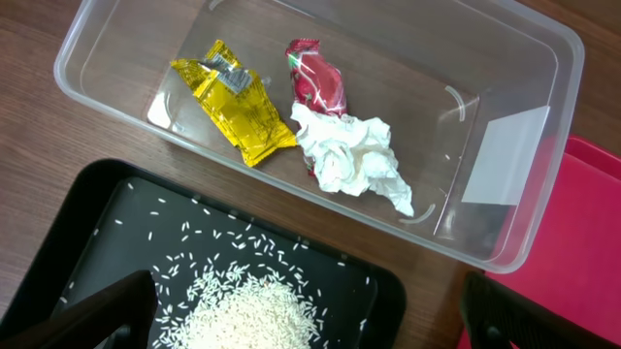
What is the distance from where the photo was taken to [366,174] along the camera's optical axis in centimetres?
24.5

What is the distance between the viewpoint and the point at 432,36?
0.273 m

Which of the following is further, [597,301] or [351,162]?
[597,301]

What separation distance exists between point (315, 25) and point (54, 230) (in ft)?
0.922

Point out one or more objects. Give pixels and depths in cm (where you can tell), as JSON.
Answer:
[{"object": "yellow wrapper", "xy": [233, 102], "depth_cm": 24.3}, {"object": "tissue", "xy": [355, 159], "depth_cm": 24.9}, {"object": "red wrapper", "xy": [315, 77], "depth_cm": 25.9}, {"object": "clear tub", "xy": [524, 68]}]

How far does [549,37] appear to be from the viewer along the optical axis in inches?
9.04

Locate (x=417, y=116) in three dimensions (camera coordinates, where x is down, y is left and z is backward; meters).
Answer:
(-0.059, -0.106, -0.312)

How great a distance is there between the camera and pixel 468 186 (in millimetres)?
283

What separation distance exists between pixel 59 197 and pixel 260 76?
204mm

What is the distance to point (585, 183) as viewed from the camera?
0.323 meters

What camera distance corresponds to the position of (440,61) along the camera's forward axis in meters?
0.300

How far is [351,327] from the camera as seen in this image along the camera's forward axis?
0.280m

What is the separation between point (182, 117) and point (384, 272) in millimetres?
222

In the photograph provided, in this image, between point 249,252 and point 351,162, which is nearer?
point 351,162

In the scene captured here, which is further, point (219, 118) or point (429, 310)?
point (429, 310)

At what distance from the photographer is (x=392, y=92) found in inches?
12.26

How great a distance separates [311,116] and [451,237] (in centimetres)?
16.4

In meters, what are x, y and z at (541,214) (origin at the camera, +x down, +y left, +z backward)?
(0.026, -0.153, -0.206)
